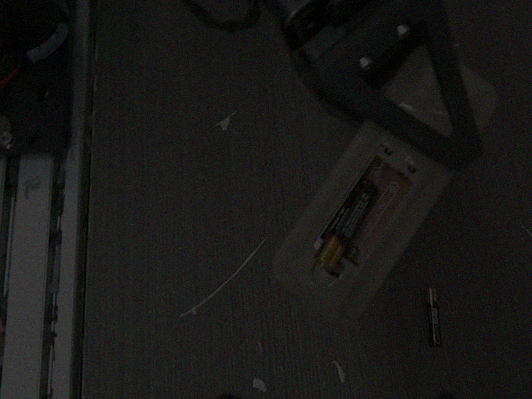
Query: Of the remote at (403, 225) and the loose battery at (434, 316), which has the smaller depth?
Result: Looks like the remote.
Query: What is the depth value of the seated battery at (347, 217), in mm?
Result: Estimated at 207 millimetres.
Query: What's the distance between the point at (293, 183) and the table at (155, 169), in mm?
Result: 108 millimetres or so.
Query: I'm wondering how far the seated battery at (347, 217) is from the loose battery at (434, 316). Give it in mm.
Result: 200 millimetres or so.
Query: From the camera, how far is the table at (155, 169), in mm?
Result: 374 millimetres or so.
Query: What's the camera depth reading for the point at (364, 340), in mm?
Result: 359 millimetres or so.
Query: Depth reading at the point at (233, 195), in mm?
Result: It's about 376 millimetres away.
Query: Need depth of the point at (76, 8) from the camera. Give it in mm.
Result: I'd say 395 millimetres.
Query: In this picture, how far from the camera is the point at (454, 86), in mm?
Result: Somewhere near 189 millimetres.
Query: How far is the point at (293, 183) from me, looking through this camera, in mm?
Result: That's 383 millimetres.
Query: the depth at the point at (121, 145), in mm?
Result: About 376 millimetres from the camera.
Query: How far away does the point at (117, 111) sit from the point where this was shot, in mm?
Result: Roughly 381 millimetres.
